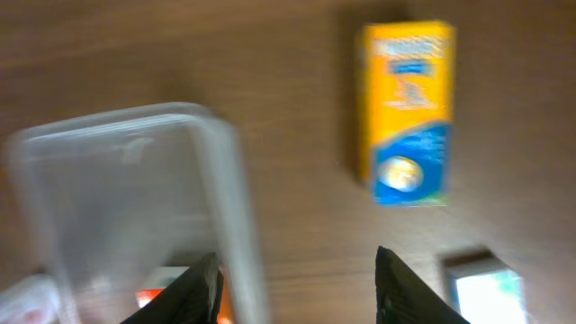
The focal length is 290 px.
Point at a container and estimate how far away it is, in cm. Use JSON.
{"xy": [129, 175], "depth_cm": 29.2}
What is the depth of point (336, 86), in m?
0.268
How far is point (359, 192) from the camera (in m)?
0.284
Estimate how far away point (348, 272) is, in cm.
30.0
